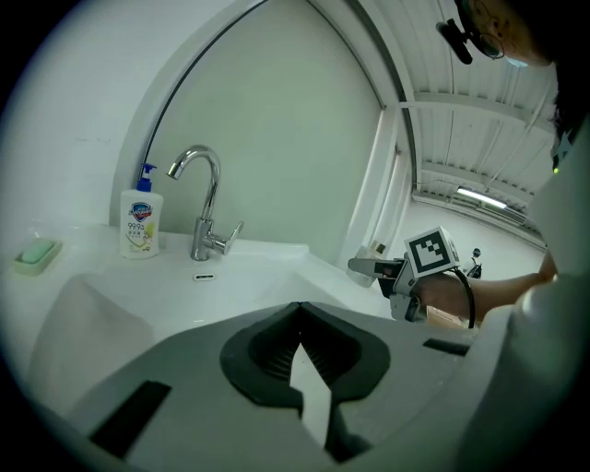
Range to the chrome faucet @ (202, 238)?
31.2 cm.
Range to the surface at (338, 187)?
102.1 cm.
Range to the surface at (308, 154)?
71.3 cm.
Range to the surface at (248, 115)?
44.0 cm.
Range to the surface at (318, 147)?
74.9 cm.
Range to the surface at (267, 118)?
49.4 cm.
